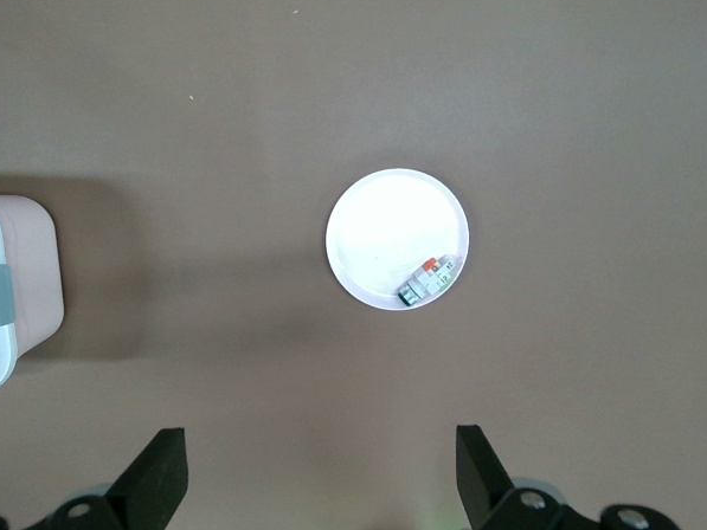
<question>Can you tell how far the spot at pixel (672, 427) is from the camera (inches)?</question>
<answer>25.8 inches.</answer>
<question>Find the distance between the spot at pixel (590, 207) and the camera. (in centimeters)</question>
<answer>60.0 centimeters.</answer>
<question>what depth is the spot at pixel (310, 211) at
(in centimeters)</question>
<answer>60.4 centimeters.</answer>
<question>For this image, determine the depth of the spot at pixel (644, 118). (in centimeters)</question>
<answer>58.0 centimeters.</answer>
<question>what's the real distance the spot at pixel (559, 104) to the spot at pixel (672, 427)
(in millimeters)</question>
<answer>489 millimeters.</answer>
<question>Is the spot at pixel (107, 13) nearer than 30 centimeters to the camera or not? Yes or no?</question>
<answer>No.</answer>
